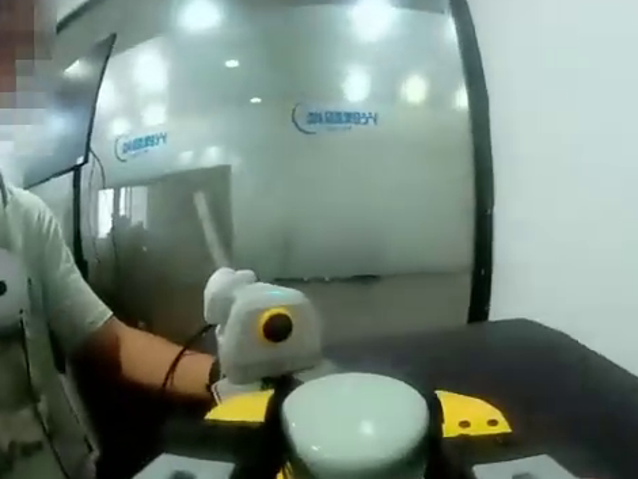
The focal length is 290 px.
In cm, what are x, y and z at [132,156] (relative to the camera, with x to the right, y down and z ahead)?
(-64.4, -29.0, 79.8)

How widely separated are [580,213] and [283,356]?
571 mm

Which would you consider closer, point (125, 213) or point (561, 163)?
point (561, 163)

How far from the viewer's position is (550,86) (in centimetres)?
40.3

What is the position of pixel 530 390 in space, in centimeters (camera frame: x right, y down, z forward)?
(28.4, 20.5, 27.1)

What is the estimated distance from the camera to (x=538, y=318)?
0.504 m

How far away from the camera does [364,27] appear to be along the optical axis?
28.46 inches

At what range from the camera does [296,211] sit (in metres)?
0.788

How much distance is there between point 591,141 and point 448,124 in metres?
0.456

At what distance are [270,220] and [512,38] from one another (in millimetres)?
853

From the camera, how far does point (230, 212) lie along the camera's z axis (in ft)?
2.624

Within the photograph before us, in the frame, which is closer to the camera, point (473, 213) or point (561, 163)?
point (561, 163)

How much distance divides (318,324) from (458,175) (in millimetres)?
726

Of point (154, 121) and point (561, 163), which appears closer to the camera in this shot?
point (561, 163)

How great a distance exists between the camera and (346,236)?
2.577ft

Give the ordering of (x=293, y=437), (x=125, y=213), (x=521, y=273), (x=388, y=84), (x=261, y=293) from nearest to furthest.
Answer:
(x=293, y=437) → (x=261, y=293) → (x=521, y=273) → (x=388, y=84) → (x=125, y=213)

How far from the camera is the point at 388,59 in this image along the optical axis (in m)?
0.729

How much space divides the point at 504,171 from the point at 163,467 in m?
0.844

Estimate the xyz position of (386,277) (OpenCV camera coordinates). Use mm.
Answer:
(189, 107, 789)

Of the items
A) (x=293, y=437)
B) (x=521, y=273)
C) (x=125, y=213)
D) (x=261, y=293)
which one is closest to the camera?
(x=293, y=437)

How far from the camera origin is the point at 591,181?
33.8 centimetres

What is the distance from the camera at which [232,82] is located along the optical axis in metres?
0.764

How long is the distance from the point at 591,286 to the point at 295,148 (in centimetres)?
78.4
